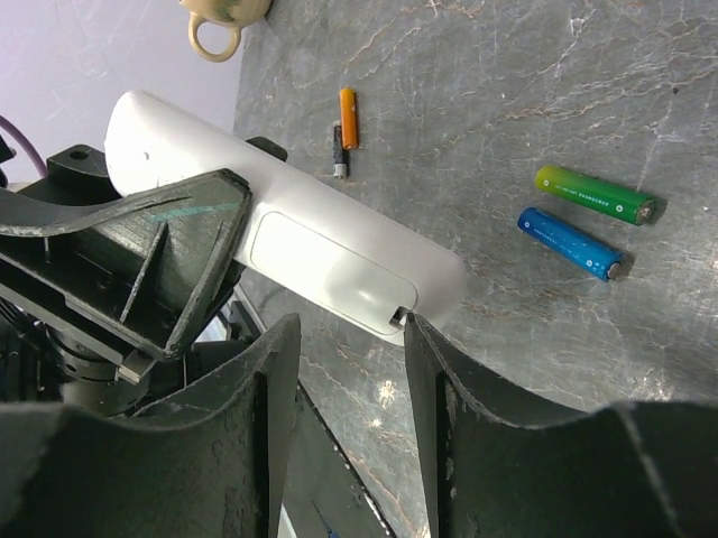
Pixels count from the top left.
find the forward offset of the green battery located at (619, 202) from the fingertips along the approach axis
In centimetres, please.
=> around 2.7 centimetres
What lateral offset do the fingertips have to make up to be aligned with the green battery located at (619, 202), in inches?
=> 3.5 inches right
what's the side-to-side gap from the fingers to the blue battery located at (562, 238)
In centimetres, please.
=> 7.9 centimetres right
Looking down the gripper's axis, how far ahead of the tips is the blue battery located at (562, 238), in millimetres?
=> around 31 millimetres
